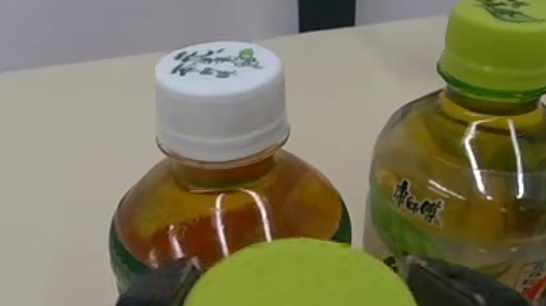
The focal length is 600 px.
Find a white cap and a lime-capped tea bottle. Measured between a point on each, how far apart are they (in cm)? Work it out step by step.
White cap: pixel (219, 91), depth ≈ 11.7 cm
Lime-capped tea bottle: pixel (481, 180), depth ≈ 15.5 cm
Gap across the image ≈ 6.8 cm
Depth gap = 15.5 - 11.7 = 3.8 cm
Distance = √(gap across the image² + depth gap²) = √(6.8² + 3.8²) = 7.8 cm
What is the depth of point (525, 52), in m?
0.142
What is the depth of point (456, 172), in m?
0.157
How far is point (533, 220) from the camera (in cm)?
15.5
